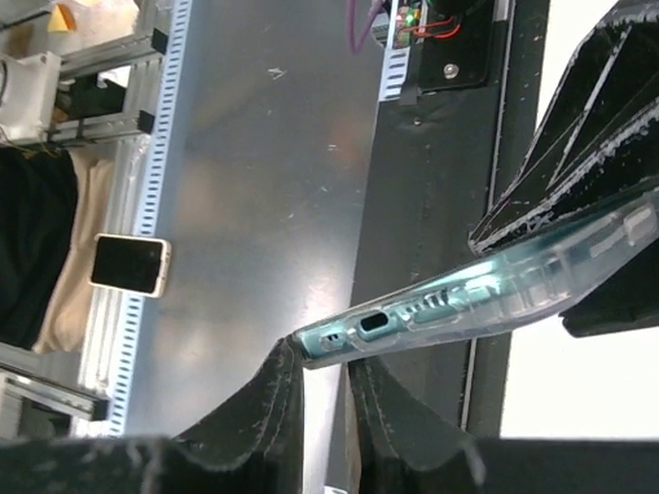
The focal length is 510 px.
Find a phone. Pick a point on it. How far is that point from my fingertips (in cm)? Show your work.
Where the fingertips would meet: at (327, 347), depth ≈ 14.9 cm
Phone: at (130, 263), depth ≈ 68.8 cm
Ahead = object depth − fingertip depth = 68.8 − 14.9 = 53.9 cm
Right of the fingertips ≈ -27.5 cm
Down from the fingertips ≈ -5.0 cm
Total distance = √(ahead² + right² + down²) = √(53.9² + (-27.5)² + (-5.0)²) = 60.7 cm
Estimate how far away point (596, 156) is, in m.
0.132
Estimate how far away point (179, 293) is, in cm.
64.8
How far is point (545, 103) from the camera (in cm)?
43.7
